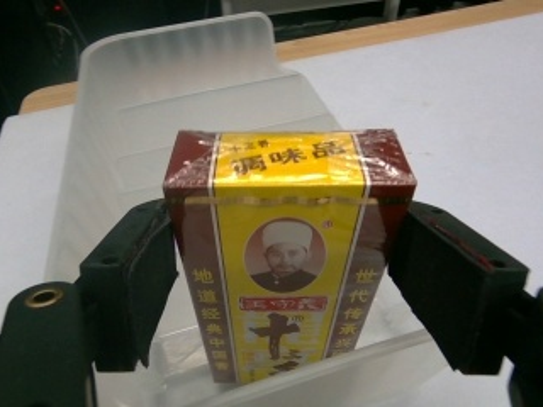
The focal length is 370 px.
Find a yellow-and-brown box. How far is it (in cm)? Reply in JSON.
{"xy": [289, 200], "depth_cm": 8.4}
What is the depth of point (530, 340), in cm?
6.1
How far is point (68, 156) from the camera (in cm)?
15.7
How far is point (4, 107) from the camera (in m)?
1.137
